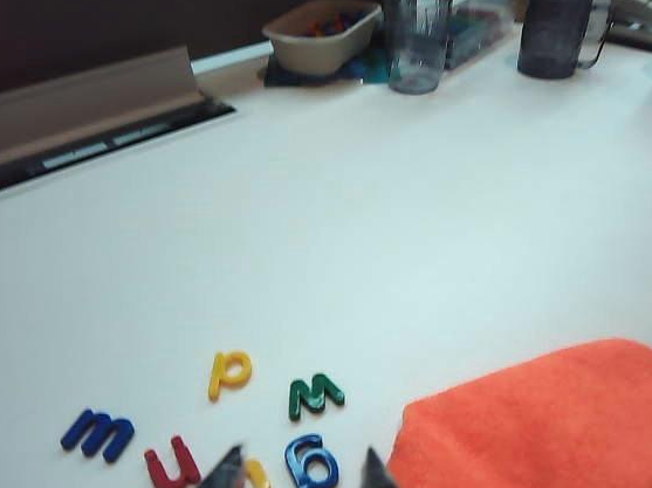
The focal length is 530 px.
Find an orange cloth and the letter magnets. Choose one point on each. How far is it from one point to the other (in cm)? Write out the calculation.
Orange cloth: pixel (555, 442), depth ≈ 26.0 cm
Letter magnets: pixel (228, 371), depth ≈ 31.9 cm
Difference across the image ≈ 17.5 cm
Depth difference = 31.9 - 26.0 = 5.9 cm
Straight-line distance = √(difference across the image² + depth difference²) = √(17.5² + 5.9²) = 18.5 cm
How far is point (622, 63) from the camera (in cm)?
70.7
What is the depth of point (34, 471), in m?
0.271
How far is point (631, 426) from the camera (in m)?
0.267
